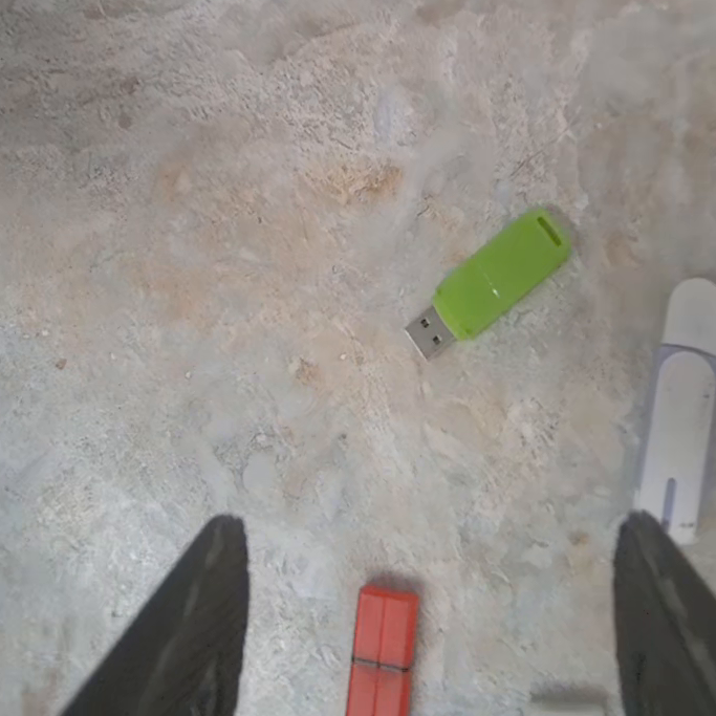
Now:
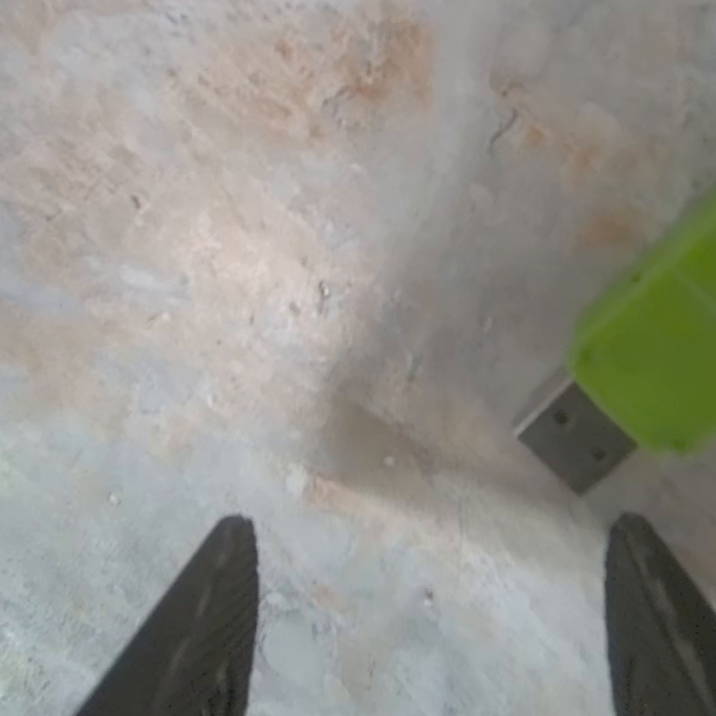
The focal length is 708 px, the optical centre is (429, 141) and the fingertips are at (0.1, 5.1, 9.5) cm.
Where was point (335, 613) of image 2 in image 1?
[291, 447]
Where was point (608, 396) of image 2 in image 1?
[444, 311]
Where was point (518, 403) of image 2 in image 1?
[407, 322]
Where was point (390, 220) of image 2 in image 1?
[370, 242]
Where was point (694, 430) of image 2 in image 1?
[475, 329]
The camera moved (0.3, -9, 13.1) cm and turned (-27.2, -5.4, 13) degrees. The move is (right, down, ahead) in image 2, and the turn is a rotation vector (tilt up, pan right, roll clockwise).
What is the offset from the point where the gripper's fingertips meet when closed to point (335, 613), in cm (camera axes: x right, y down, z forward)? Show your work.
Same point in image 1: (291, 447)
Lens distortion: small
With the camera's turn undone = (291, 447) rotated by (27.2, 5.4, -13) degrees = (398, 108)
Shift in y = 108 - 613 = -505 px
Pixels from centre = 108 - 141 = -33 px
Depth = (focal length * move down - pixels from centre * move ahead) / shift = (708 * (-9) - (-33) * 13.1) / (-505) = (-6372 - (-432.3)) / (-505) = -5939.7 / (-505) = 11.8 cm
Right of the camera ~ -1.6 cm
Down from the camera ~ 7.3 cm
Offset = (right, down, depth) - fingertips = (-1.6, 7.3, 11.8) - (0.1, 5.1, 9.5) = (-1.7, 2.2, 2.3) cm
Between the fingers? no
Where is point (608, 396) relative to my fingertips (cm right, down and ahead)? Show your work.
Same point in image 1: (444, 311)
Lens distortion: small
With the camera's turn undone = (444, 311) rotated by (27.2, 5.4, -13) degrees = (511, -45)
Shift in y = -45 - 396 = -441 px
Pixels from centre = -45 - 141 = -186 px
Depth = (focal length * move down - pixels from centre * move ahead) / shift = (708 * (-9) - (-186) * 13.1) / (-441) = (-6372 - (-2436.6)) / (-441) = -3935.4 / (-441) = 8.9 cm
Right of the camera ~ 2.3 cm
Down from the camera ~ 3.0 cm
Offset = (right, down, depth) - fingertips = (2.3, 3.0, 8.9) - (0.1, 5.1, 9.5) = (2.2, -2.1, -0.6) cm
Between the fingers? no
